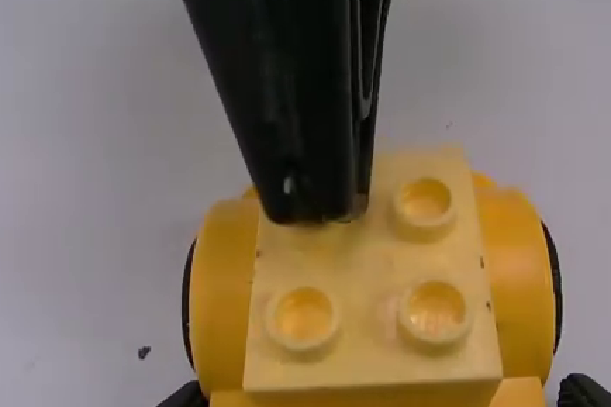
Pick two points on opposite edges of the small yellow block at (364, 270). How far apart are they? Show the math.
Actual span: about 3.0 cm
Opposite edges: (256, 271), (485, 269)
Apparent span = sqrt((485 - 256)^2 + (271 - 269)^2) = 229 px
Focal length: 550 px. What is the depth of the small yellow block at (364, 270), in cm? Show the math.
Depth = focal length * actual span / apparent span = 550 * 3.0 / 229 = 7.2 cm
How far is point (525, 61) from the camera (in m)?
0.154
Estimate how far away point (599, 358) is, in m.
0.108
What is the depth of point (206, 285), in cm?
8.1
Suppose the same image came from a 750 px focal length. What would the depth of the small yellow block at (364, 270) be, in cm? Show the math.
Depth = focal length * actual span / apparent span = 750 * 3.0 / 229 = 9.8 cm
